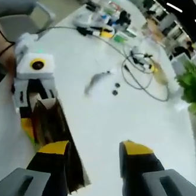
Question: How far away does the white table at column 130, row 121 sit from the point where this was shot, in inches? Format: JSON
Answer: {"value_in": 18.0}

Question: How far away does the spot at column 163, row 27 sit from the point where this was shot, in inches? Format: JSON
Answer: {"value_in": 186.6}

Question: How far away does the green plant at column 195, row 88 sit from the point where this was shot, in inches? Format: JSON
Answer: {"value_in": 22.2}

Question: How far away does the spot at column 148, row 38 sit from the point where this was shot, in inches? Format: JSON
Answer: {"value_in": 43.6}

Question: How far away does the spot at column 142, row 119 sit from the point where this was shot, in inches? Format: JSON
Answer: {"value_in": 19.8}

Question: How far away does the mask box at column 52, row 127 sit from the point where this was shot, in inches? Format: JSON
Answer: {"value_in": 5.7}

